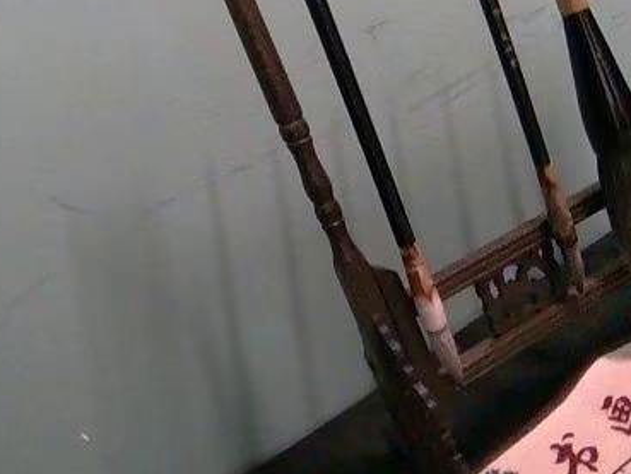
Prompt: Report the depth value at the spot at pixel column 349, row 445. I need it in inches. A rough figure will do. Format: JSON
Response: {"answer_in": 14}

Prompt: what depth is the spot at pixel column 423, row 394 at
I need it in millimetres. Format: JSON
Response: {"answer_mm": 261}

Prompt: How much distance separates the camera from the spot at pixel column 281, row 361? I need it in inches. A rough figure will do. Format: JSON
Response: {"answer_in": 16}

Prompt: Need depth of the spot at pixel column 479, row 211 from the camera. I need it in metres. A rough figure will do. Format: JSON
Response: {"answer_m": 0.44}

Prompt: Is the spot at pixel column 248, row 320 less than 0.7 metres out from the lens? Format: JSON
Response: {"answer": true}

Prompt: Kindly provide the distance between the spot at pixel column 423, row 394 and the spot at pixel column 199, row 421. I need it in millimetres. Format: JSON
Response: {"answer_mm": 167}

